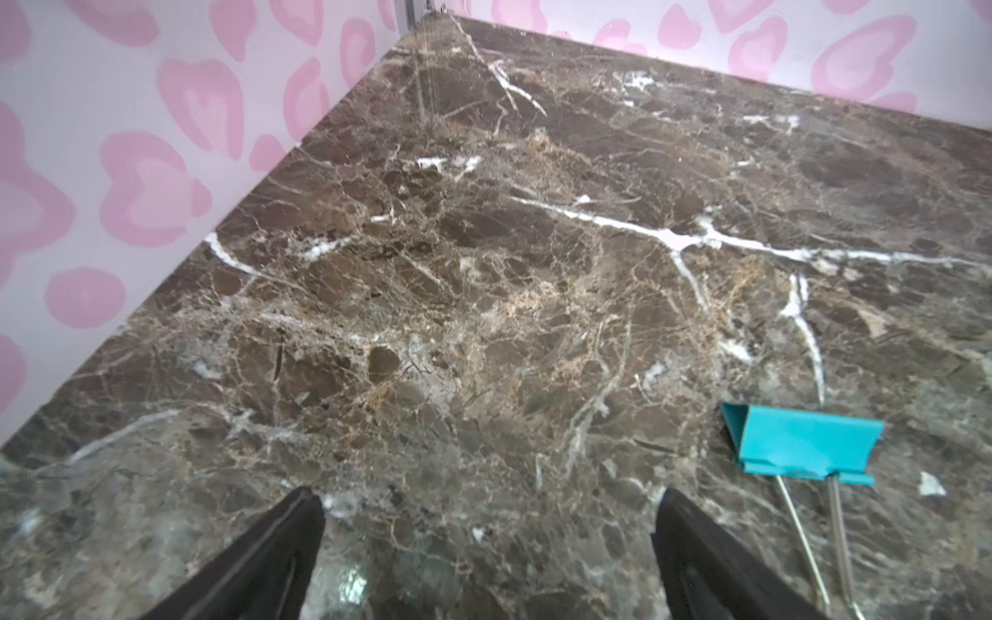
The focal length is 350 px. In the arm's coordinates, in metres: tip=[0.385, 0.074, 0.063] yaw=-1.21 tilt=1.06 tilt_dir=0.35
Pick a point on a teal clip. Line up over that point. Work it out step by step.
Teal clip: pixel (800, 442)
Spot straight below the gripper: (482, 521)
Offset right in the image ≈ 0.127 m
Offset up in the image ≈ 0.025 m
Image right, in the arm's axes = (cos(yaw), sin(yaw)) = (cos(-1.21), sin(-1.21)) = (0.353, -0.936)
Image up, in the arm's axes = (-sin(yaw), cos(yaw)) = (0.936, 0.353)
Move = offset right * image right + offset up * image up = 0.127 * (0.353, -0.936) + 0.025 * (0.936, 0.353) = (0.068, -0.110) m
New position = tip + move = (0.385, 0.074) + (0.068, -0.110) = (0.453, -0.036) m
Distance to move = sqrt(0.068^2 + (-0.110)^2) = 0.129 m
Lined up to begin with (within 0.02 m)? 0.129 >= 0.02, so no
